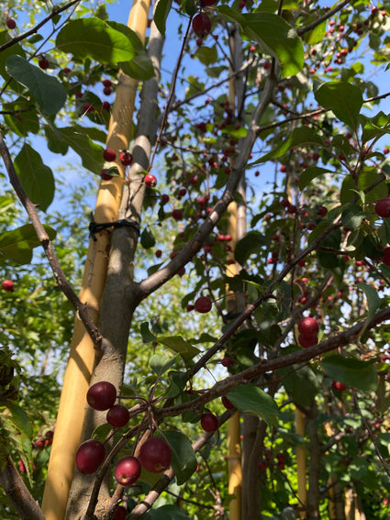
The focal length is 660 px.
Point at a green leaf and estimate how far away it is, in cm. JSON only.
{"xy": [94, 41], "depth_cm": 46.5}
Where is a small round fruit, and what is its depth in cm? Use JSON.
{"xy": [90, 456], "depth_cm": 37.5}
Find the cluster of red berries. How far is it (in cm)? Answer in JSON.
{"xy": [118, 419], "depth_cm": 37.7}
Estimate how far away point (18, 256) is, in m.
0.476
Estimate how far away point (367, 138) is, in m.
0.446
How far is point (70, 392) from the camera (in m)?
0.491
